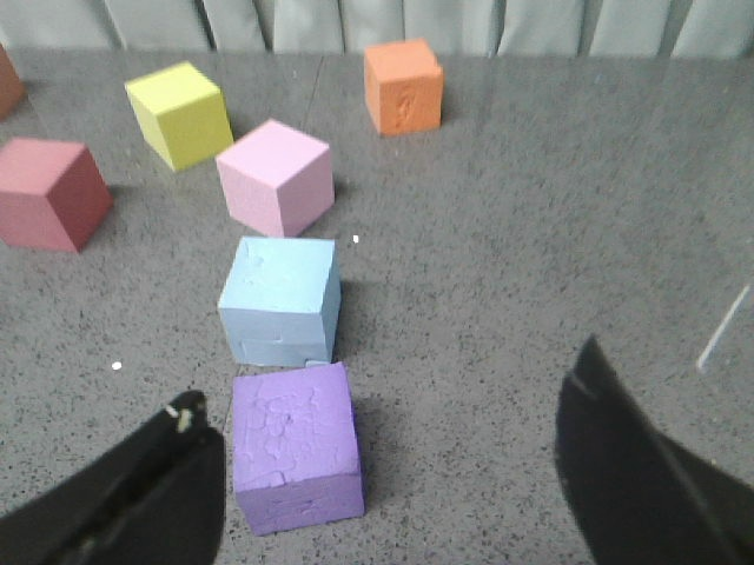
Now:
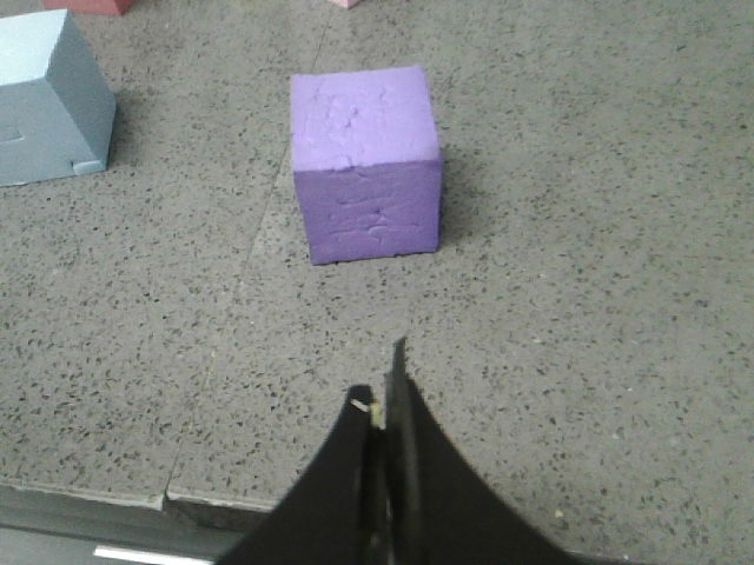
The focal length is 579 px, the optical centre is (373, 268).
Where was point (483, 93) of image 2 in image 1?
[402, 337]
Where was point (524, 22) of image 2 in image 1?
[435, 259]
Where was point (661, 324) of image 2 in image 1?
out of view
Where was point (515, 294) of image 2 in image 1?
[431, 562]
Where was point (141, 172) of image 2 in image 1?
[97, 434]
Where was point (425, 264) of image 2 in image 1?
[354, 530]
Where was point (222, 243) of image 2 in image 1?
hidden
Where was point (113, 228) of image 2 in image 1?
hidden
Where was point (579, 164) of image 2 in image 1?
[482, 414]
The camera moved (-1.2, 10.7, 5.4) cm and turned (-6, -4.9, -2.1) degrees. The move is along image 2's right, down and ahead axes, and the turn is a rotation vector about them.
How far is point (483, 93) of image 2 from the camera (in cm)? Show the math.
Match in image 1: (402, 337)
Lens distortion: small
Without the rotation = (402, 337) rotated by (6, 4.9, 2.1) degrees = (450, 278)
Parallax in y = 278 - 93 = 185 px
Pixels from centre = 278 - 268 = 10 px
Depth = (focal length * move down - pixels from centre * move ahead) / parallax = (579 * 10.7 - 10 * 5.4) / 185 = (6195.3 - 54) / 185 = 6141.3 / 185 = 33.2 cm
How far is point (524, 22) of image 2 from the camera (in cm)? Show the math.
Match in image 1: (435, 259)
Lens distortion: small
Without the rotation = (435, 259) rotated by (6, 4.9, 2.1) degrees = (488, 201)
Parallax in y = 201 - 22 = 179 px
Pixels from centre = 201 - 268 = -67 px
Depth = (focal length * move down - pixels from centre * move ahead) / parallax = (579 * 10.7 - (-67) * 5.4) / 179 = (6195.3 - (-361.8)) / 179 = 6557.1 / 179 = 36.6 cm
